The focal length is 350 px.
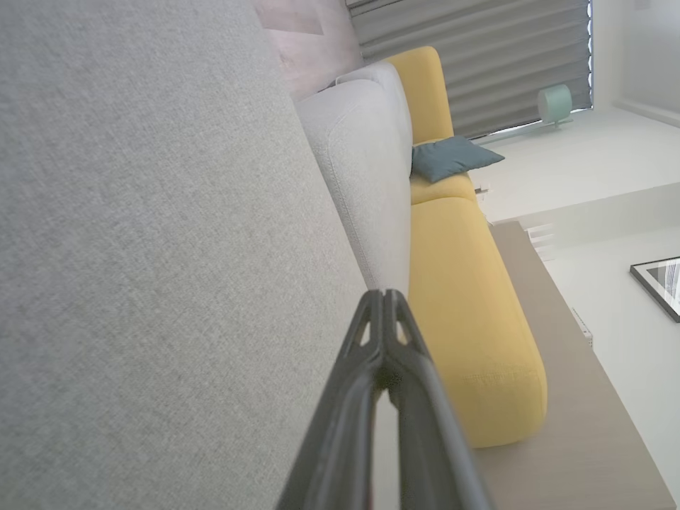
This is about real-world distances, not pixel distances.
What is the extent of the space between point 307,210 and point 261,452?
22.1 cm

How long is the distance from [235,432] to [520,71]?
4007 millimetres

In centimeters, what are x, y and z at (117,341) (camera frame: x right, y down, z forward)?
(-9.5, 3.7, 15.6)

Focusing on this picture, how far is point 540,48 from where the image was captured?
309.8cm

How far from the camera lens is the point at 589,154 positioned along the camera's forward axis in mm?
2337

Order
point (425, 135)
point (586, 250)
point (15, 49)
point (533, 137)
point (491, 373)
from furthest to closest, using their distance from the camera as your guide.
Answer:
point (533, 137) → point (425, 135) → point (586, 250) → point (491, 373) → point (15, 49)

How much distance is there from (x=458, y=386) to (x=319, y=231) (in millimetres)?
614

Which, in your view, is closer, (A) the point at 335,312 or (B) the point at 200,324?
(B) the point at 200,324

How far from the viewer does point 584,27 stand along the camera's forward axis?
2.94 metres

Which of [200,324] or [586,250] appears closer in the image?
[200,324]

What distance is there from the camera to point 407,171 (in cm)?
161.1

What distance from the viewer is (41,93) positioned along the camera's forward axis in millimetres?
150

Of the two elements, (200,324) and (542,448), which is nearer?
(200,324)

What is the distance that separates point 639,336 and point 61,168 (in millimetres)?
1823

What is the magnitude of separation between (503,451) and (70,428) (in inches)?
41.01

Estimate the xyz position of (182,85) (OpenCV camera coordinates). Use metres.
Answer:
(-0.098, -0.106, 0.229)

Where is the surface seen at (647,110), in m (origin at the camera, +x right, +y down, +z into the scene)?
(2.578, -1.238, 2.613)

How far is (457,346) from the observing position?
2.785 ft

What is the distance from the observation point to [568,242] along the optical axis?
1.92m

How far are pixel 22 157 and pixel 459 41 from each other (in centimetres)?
385.9

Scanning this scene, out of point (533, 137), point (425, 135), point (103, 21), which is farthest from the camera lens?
point (533, 137)

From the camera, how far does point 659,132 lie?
224.8 cm

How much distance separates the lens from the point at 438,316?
965mm
